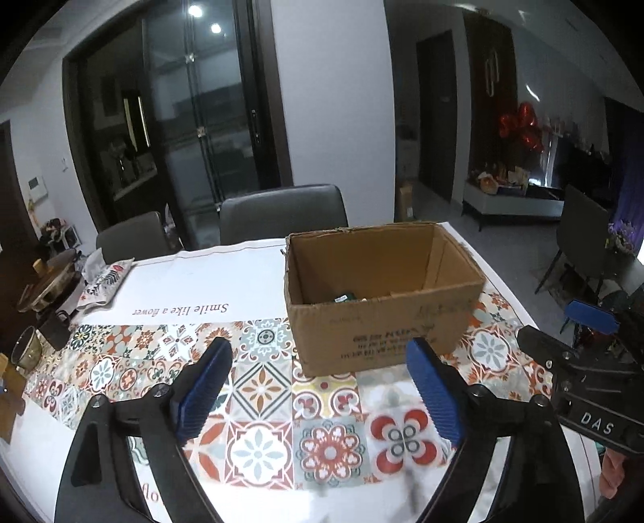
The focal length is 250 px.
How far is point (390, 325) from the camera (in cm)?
26.4
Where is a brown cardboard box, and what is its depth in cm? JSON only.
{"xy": [421, 284], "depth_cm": 42.3}
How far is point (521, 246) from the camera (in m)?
1.73
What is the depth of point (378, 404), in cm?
28.9
